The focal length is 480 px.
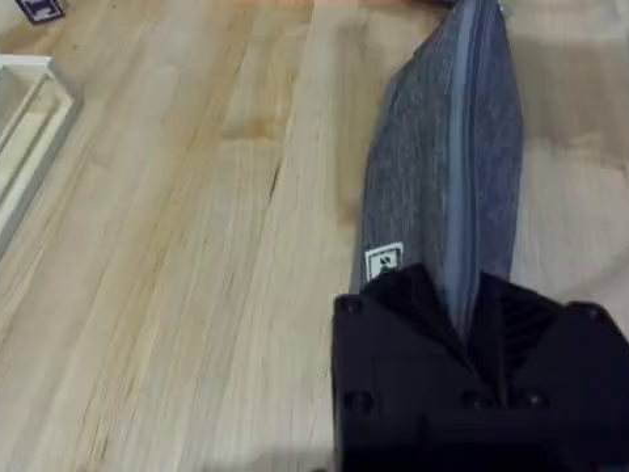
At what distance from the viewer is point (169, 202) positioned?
30.9cm

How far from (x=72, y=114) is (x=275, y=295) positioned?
21.5cm

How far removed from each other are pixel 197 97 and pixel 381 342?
0.928 feet

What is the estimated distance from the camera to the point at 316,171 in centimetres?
30.7

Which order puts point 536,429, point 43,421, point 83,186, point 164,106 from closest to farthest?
1. point 536,429
2. point 43,421
3. point 83,186
4. point 164,106

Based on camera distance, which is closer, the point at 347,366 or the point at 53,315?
the point at 347,366

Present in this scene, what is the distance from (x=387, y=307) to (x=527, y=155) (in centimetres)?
20.1

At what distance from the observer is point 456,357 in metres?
0.12

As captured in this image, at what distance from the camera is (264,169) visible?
1.025ft

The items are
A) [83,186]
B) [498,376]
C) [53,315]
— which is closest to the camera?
[498,376]

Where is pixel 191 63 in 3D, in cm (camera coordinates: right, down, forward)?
(-9.4, -13.3, 37.2)

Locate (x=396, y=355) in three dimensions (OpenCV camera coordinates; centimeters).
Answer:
(2.0, 3.0, 11.7)

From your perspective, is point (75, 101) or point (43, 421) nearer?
point (43, 421)

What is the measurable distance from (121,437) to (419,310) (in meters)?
0.18

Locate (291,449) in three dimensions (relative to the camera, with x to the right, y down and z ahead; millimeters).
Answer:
(-11, 102, 228)

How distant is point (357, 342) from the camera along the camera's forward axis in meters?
0.12

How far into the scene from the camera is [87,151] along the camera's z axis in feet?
1.11

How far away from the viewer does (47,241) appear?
30.5cm

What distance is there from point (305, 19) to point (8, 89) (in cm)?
22.2

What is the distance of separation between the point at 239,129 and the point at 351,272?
0.14m

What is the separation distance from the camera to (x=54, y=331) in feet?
0.90

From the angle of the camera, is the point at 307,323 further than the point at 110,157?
No

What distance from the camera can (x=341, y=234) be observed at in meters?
0.28
